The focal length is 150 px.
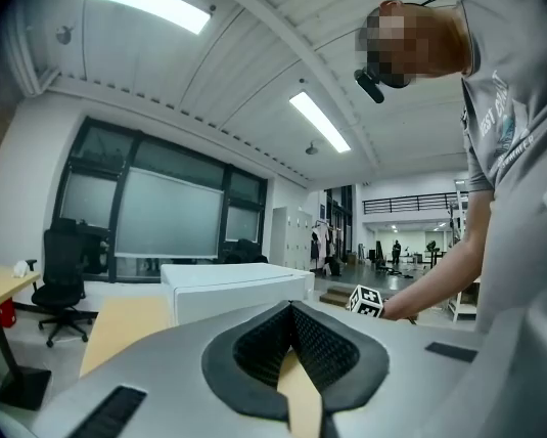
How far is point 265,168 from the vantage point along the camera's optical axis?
126.63 inches

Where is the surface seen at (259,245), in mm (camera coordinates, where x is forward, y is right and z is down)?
(3431, -324, 583)

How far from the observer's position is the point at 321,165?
335.2 cm

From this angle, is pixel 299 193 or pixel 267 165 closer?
pixel 267 165

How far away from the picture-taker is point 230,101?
1.850m

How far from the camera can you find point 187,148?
252.7cm

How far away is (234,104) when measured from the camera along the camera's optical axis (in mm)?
1903

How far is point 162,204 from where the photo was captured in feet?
7.342

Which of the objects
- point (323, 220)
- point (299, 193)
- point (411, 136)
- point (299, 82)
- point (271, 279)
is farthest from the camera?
point (323, 220)

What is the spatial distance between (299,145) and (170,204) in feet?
8.135

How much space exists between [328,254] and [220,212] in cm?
314.3

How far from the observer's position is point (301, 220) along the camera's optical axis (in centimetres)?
328.4

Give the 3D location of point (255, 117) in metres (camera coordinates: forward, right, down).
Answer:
(2.136, -0.304, -1.546)

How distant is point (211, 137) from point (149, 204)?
1440 millimetres

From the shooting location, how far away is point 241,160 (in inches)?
114.54

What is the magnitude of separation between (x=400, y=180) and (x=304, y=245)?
6.413 m

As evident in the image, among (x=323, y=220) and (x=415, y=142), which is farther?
(x=323, y=220)

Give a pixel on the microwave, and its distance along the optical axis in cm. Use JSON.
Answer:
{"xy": [232, 286], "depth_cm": 32.7}
